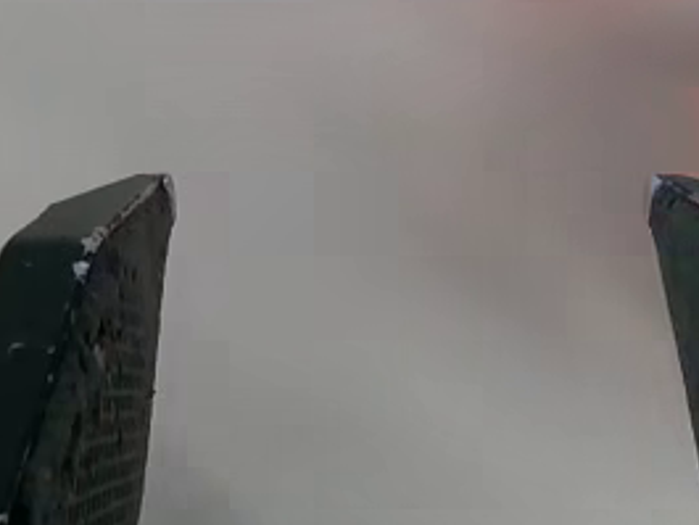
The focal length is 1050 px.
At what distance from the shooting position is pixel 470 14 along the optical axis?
19.6cm

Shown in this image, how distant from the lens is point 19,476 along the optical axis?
0.06 meters

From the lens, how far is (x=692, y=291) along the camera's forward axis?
9.4cm

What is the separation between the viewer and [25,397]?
65 millimetres

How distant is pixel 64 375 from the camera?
6.7 cm

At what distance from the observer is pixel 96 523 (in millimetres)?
74
